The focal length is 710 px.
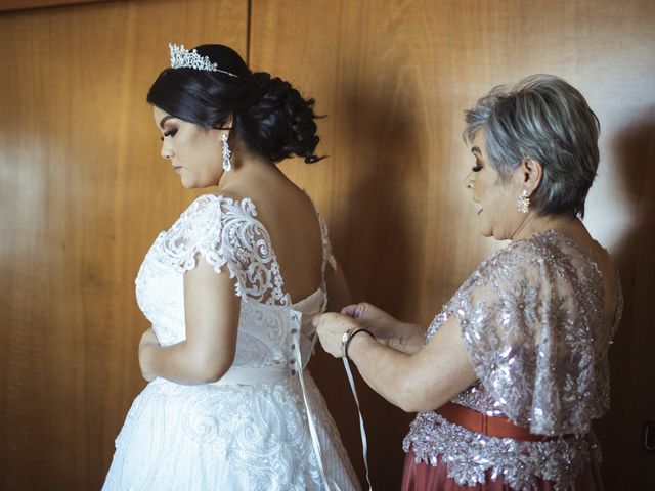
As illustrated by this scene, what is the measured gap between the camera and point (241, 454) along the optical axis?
1570 mm

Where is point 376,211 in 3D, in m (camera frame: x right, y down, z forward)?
(0.16, -0.11, 2.34)

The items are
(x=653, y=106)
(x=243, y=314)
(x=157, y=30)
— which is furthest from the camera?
(x=157, y=30)

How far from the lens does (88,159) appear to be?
2824 mm

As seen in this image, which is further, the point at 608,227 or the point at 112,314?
the point at 112,314

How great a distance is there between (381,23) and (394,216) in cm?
62

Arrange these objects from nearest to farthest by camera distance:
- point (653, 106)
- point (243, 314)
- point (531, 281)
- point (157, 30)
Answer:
point (531, 281), point (243, 314), point (653, 106), point (157, 30)

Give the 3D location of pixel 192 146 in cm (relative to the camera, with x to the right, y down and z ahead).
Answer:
(-32, -23, 168)

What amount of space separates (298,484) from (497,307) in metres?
0.65

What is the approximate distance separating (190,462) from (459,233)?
108 cm

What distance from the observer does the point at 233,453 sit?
1.57m

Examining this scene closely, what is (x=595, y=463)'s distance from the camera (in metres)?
1.54

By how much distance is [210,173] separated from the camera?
1.70 metres

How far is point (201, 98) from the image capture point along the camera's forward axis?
163 centimetres

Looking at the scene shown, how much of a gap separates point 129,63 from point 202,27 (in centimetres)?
35

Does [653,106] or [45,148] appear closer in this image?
[653,106]

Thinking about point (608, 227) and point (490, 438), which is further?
point (608, 227)

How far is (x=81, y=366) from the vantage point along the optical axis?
9.51 feet

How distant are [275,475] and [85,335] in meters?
1.58

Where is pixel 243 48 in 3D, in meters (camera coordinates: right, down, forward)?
(-0.30, -0.69, 2.51)

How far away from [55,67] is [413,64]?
1.51 metres

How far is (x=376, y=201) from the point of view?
2.34 m

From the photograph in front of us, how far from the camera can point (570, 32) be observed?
2.01 metres
